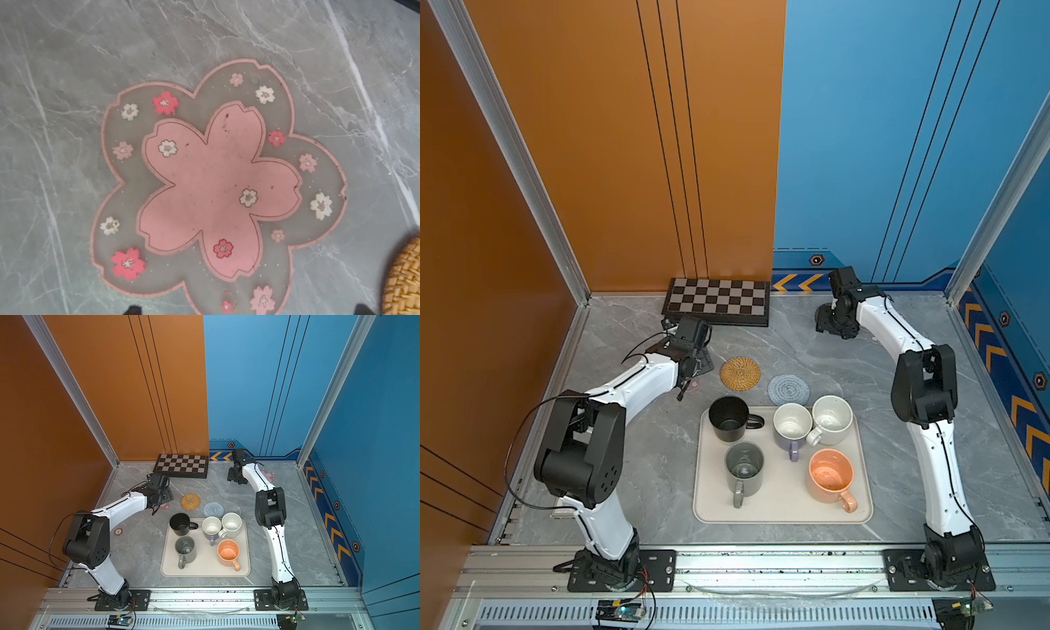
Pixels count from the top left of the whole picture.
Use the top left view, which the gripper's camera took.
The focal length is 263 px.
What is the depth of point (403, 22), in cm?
18.6
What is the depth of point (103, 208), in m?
0.155
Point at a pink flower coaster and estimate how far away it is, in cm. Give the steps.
Pixel: (219, 196)
Edge pixels: (102, 143), (330, 231)
Size in pixels = sqrt((330 - 102)^2 + (231 - 143)^2) = 244 px
True size: about 14.8 cm
Distance = focal length * true size / size in pixels = 263 * 14.8 / 244 = 16.0 cm
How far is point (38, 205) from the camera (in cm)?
15.3
